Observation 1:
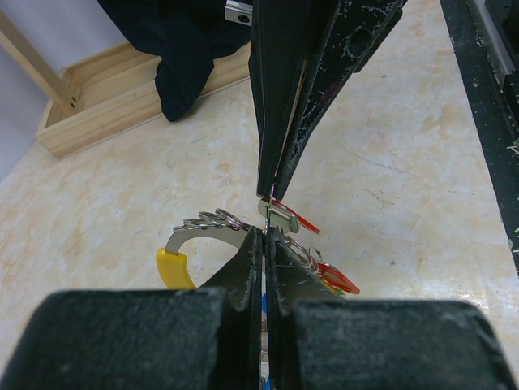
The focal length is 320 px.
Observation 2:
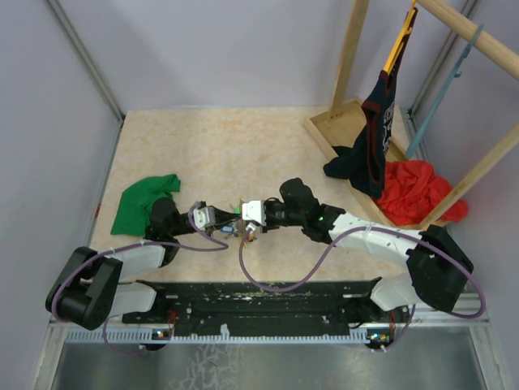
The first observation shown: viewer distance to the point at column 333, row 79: 12 cm.
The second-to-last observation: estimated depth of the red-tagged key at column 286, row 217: 16 cm.
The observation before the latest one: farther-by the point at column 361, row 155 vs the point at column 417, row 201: 5 cm.
